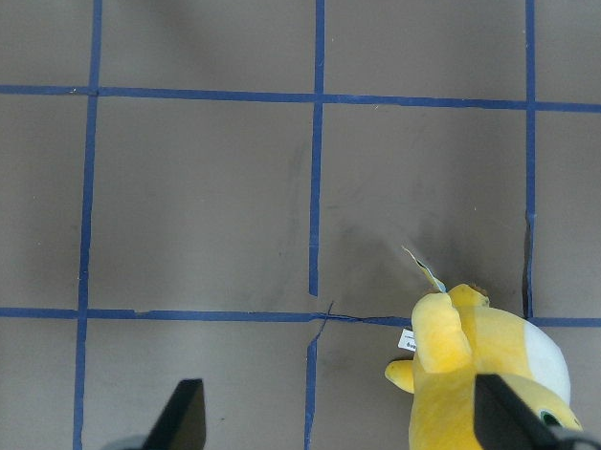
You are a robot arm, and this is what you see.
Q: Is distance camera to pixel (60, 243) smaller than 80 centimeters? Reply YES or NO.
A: YES.
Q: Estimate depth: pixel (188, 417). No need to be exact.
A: Around 13 centimeters.
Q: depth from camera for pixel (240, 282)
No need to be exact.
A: Around 47 centimeters.
